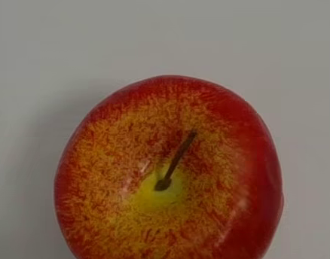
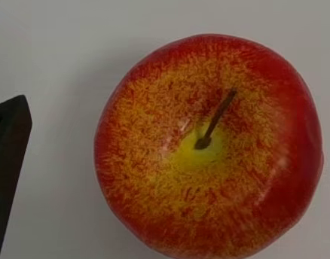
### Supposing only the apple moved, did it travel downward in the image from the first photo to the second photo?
No.

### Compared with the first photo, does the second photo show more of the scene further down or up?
Down.

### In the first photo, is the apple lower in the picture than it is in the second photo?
Yes.

